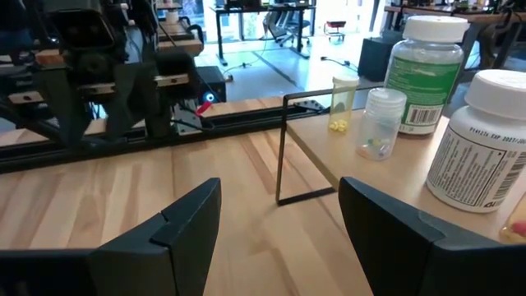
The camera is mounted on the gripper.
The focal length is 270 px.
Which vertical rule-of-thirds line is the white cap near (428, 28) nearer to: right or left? Right
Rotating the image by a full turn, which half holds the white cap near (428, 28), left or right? Right
